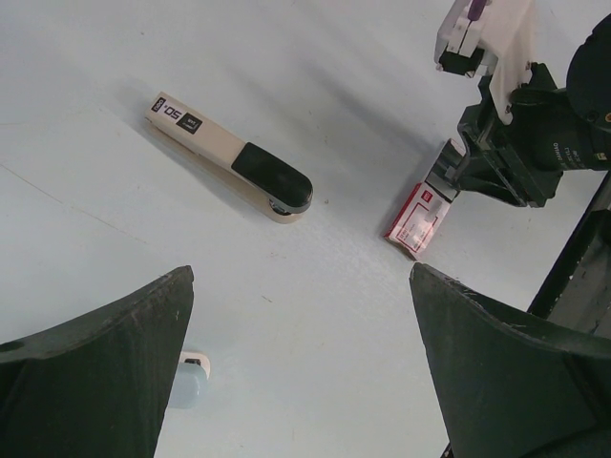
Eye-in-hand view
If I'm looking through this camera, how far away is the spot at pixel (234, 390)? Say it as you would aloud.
Thirteen inches.
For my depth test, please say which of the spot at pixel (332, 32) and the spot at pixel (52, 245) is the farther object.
The spot at pixel (332, 32).
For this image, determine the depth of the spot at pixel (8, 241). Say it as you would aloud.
Eleven inches.
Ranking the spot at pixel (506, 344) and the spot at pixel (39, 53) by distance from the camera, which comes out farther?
The spot at pixel (39, 53).
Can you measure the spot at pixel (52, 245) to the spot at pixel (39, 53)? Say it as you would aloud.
Six inches.
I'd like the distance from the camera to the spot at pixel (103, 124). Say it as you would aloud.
Twelve inches.
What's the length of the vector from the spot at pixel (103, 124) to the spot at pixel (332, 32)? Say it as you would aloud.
Nine inches.
